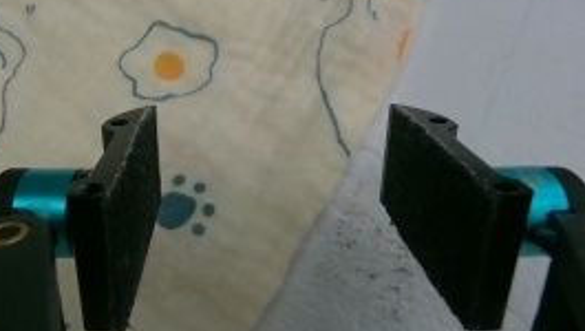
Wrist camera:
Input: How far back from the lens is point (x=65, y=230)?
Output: About 68 mm.
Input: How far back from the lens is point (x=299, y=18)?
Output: About 158 mm.
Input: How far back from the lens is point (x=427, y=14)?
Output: About 165 mm.
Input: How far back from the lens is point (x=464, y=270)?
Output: About 79 mm.
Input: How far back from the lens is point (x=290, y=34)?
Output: About 154 mm.
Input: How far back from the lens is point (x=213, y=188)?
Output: About 126 mm.
